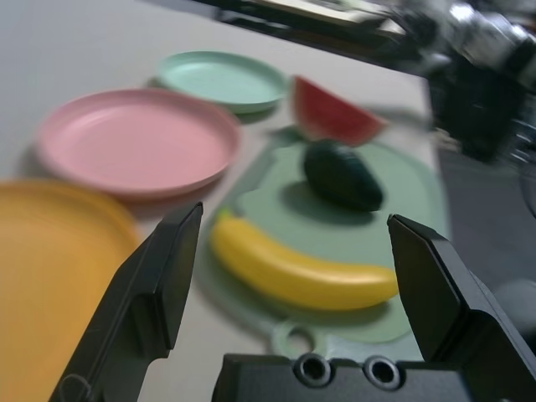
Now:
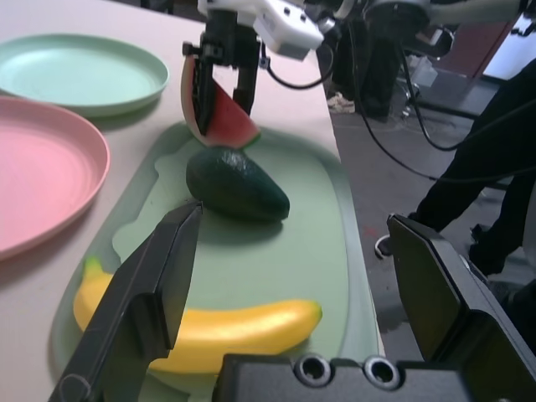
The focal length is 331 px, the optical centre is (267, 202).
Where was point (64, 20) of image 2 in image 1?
[210, 43]
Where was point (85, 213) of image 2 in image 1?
[218, 178]
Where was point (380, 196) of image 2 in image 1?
[475, 240]
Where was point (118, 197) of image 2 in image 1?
[242, 172]
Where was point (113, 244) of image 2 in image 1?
[237, 204]
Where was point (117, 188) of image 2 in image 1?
[241, 165]
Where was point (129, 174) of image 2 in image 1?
[251, 157]
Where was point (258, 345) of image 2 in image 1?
[347, 289]
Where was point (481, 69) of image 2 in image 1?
out of view
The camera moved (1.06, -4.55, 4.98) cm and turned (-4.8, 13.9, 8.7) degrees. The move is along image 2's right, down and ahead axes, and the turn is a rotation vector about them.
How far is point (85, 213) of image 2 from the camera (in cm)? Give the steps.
Same point in image 1: (218, 178)
Lens distortion: small
Without the rotation = (218, 178) rotated by (4.8, -13.9, -8.7) degrees = (125, 162)
Shift in y = 162 − 213 = -51 px
Pixels from centre = 162 − 202 = -40 px
Depth = (focal length × move down − pixels from centre × move ahead) / shift = (331 × (-4.55) − (-40) × 4.98) / (-51) = (-1506.05 − (-199.2)) / (-51) = -1306.85 / (-51) = 25.6 cm
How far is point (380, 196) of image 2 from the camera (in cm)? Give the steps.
Same point in image 1: (475, 240)
Lens distortion: small
Without the rotation = (475, 240) rotated by (4.8, -13.9, -8.7) degrees = (377, 187)
Shift in y = 187 − 196 = -9 px, too small to triangulate
Estimated depth ≈ 151.6 cm
